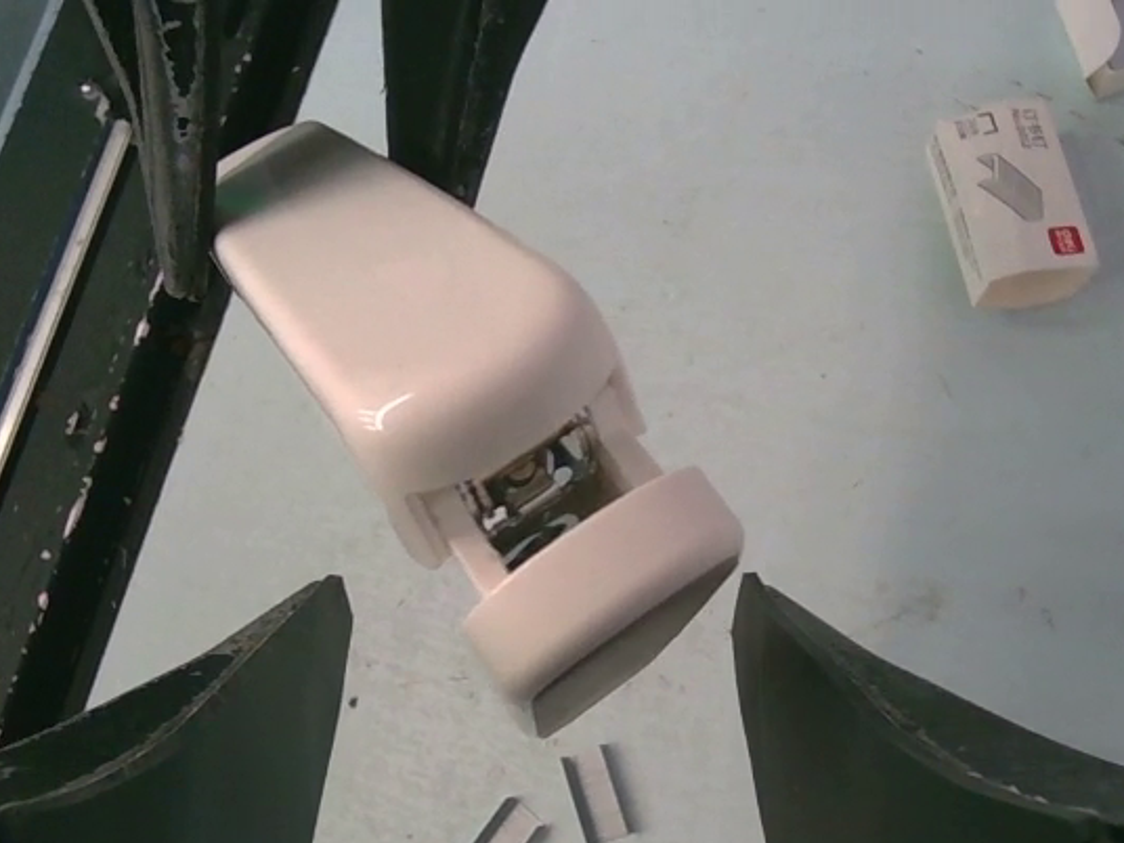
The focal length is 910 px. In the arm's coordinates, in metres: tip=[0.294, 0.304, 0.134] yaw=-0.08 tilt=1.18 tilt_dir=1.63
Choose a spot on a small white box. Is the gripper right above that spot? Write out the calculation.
Small white box: pixel (1024, 242)
Where the gripper would land: (666, 667)
Error right in the image ≈ 0.103 m
Error up in the image ≈ 0.107 m
Image right, in the arm's axes = (cos(yaw), sin(yaw)) = (cos(-0.08), sin(-0.08)) = (0.997, -0.080)
Image up, in the arm's axes = (-sin(yaw), cos(yaw)) = (0.080, 0.997)
Move = error right · image right + error up · image up = 0.103 · (0.997, -0.080) + 0.107 · (0.080, 0.997) = (0.111, 0.098) m
New position = tip + move = (0.294, 0.304) + (0.111, 0.098) = (0.405, 0.402) m
Distance to move = √(0.111² + 0.098²) = 0.148 m
Lined up (within 0.02 m)? 0.148 ≥ 0.02, so no
